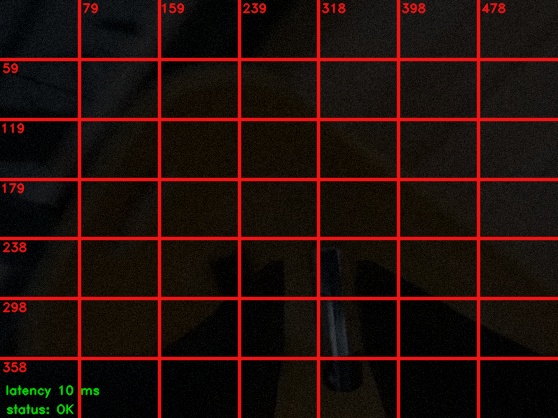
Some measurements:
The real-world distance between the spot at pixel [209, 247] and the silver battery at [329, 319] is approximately 51 mm.
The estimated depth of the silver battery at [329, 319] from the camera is 114 mm.
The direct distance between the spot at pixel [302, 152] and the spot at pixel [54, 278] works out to 80 mm.
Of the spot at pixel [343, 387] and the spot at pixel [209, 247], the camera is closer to the spot at pixel [343, 387].
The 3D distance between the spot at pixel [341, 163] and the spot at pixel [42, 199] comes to 118 mm.
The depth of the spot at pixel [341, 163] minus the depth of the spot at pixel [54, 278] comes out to 26 mm.
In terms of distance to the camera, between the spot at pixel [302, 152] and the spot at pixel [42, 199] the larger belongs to the spot at pixel [42, 199].
